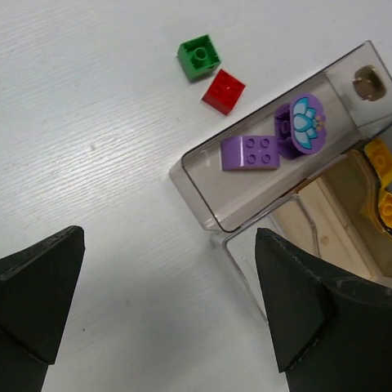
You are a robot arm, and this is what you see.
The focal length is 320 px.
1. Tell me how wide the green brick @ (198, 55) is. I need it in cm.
~3.7 cm.
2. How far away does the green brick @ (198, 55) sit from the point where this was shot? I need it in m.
~0.324 m.
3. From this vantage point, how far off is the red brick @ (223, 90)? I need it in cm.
~32.2 cm.
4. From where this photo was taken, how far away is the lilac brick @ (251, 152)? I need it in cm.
~32.1 cm.
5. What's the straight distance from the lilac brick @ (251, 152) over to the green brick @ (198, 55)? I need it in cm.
~11.1 cm.
